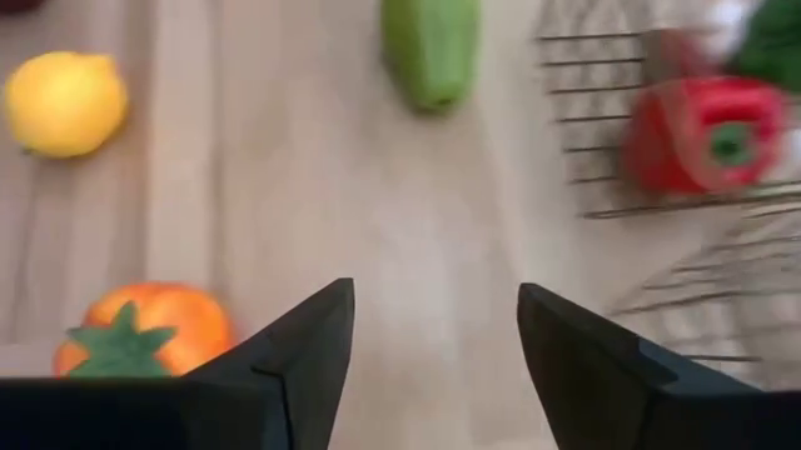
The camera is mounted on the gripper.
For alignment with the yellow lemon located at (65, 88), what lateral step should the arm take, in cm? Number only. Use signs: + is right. -20.7
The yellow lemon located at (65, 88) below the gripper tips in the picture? no
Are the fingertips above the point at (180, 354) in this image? yes
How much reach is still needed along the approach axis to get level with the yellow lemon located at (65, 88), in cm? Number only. 15.1
